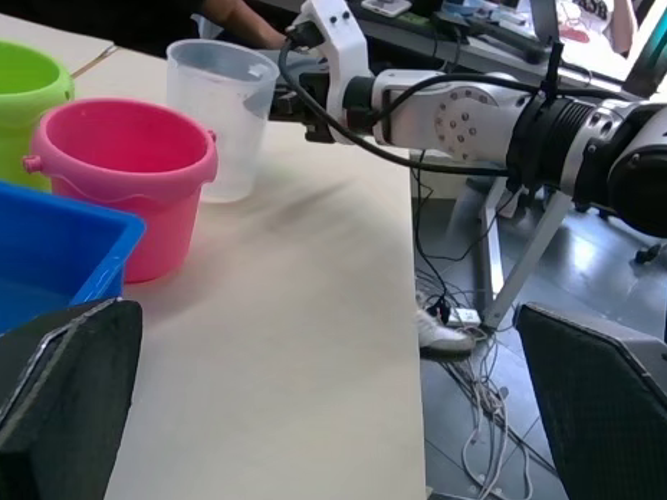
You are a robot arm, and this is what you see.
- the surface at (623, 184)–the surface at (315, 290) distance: 20.1 cm
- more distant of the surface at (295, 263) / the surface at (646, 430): the surface at (295, 263)
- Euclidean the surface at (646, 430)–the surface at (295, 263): 35.3 cm
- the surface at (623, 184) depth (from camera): 32.7 cm
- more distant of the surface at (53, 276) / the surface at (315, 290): the surface at (315, 290)
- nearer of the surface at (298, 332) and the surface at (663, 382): the surface at (663, 382)
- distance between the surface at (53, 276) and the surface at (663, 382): 30.3 cm
